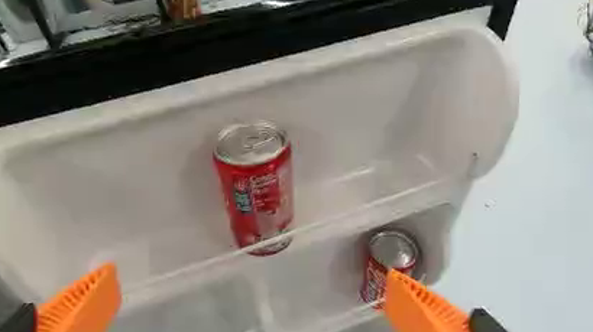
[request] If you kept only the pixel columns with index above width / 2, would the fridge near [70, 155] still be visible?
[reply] No
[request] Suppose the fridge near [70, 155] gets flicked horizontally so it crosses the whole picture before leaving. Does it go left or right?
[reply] Right
